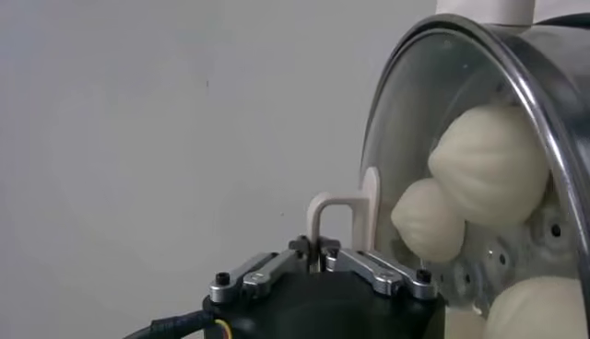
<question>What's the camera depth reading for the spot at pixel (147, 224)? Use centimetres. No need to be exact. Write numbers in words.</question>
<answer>Fifty-seven centimetres.</answer>
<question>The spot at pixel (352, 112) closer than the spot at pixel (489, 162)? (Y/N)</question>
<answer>N.</answer>
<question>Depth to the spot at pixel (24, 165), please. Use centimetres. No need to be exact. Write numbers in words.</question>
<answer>Fifty-five centimetres.</answer>
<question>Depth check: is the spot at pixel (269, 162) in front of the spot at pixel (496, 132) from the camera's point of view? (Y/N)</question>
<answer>N.</answer>
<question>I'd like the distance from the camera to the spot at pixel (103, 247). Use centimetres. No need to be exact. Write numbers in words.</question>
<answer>Fifty-seven centimetres.</answer>
